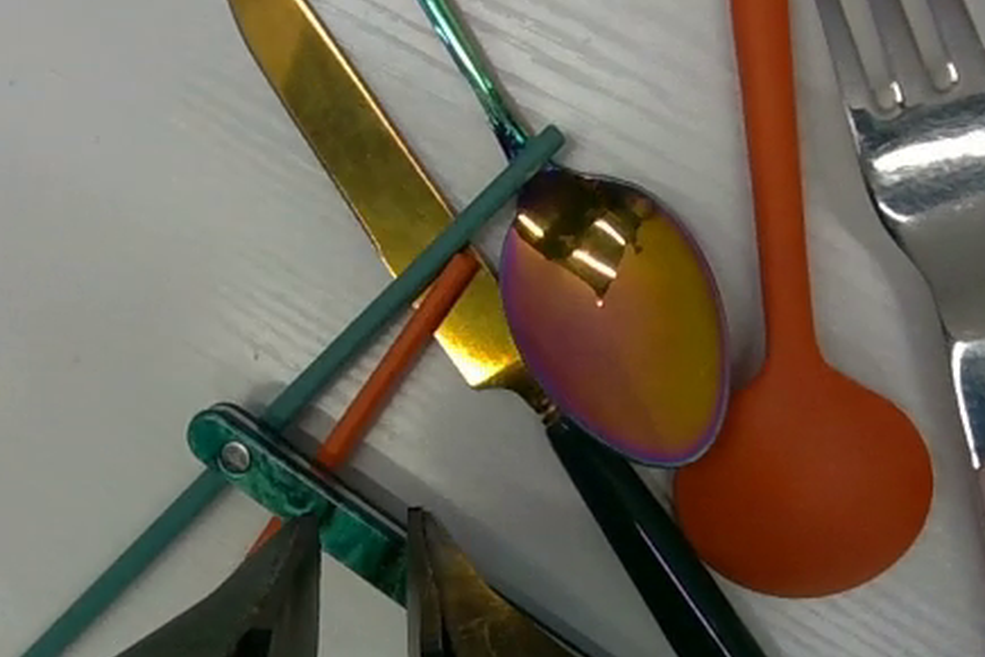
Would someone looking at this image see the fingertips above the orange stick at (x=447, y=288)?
No.

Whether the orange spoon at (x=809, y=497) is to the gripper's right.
yes

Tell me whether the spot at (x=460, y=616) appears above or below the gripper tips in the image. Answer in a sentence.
In the image, the spot at (x=460, y=616) is below the gripper tips.

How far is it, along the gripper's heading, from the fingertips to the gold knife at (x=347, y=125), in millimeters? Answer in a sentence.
Along where the gripper points, the separation between its tips and the gold knife at (x=347, y=125) is 65 millimeters.

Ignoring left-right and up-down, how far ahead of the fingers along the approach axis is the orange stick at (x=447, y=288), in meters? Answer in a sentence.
The axial distance from the jaws to the orange stick at (x=447, y=288) is 0.041 meters.

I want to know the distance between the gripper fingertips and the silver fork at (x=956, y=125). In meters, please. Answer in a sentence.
Measured at the fingertips, my distance to the silver fork at (x=956, y=125) is 0.109 meters.

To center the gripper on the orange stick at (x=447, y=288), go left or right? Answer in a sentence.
Horizontally, the orange stick at (x=447, y=288) is offset from the gripper to the right.

